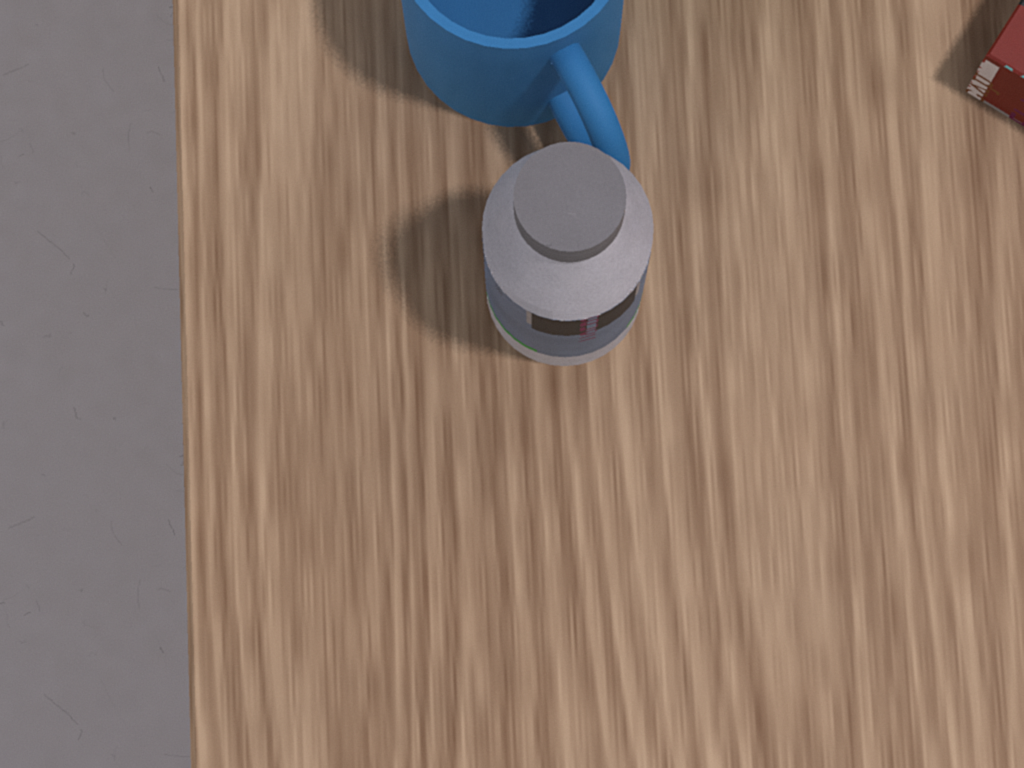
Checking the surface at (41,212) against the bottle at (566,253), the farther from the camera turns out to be the surface at (41,212).
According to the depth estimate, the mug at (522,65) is 76.6 cm from the camera.
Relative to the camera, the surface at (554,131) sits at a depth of 83.0 cm.
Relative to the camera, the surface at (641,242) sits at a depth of 73.3 cm.
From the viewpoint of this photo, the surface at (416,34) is 78.9 cm away.
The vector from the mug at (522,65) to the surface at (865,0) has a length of 13.2 cm.
